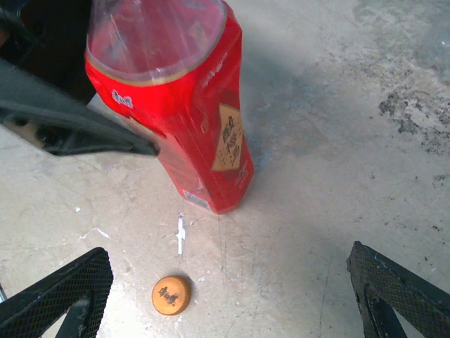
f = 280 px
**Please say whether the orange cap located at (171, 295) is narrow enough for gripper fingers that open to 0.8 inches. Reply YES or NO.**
NO.

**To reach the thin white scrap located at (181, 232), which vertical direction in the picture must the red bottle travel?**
Down.

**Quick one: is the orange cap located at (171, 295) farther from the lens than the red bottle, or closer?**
Farther.

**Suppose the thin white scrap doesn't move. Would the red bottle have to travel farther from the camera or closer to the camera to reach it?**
Farther.

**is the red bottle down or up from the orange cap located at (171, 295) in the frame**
Up.

